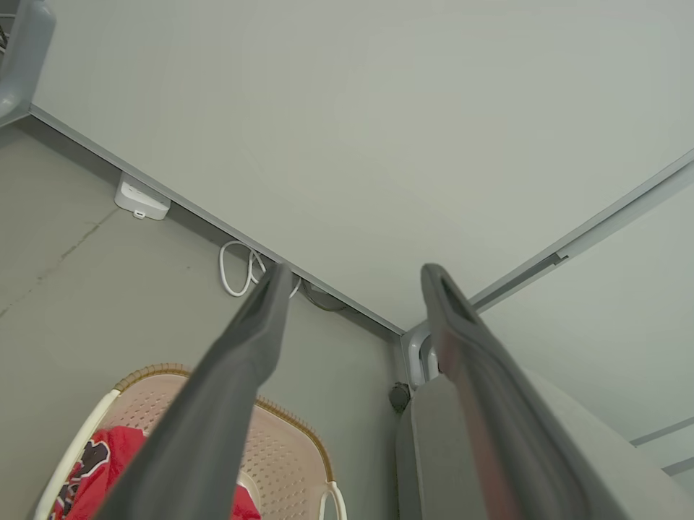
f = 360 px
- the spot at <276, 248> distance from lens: 760 mm
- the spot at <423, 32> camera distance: 494 mm
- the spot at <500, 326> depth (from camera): 911 mm
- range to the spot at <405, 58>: 517 mm
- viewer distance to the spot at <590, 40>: 489 mm
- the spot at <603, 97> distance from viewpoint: 538 mm
